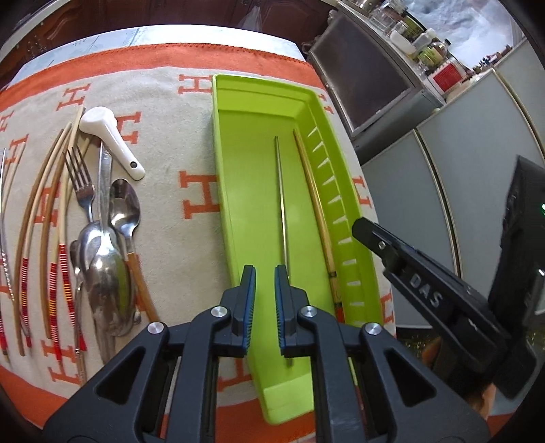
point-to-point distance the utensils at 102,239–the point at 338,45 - 983 millimeters
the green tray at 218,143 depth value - 142 millimeters
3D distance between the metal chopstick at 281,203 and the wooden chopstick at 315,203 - 37 millimeters
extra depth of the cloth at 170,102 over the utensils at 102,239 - 72 millimeters
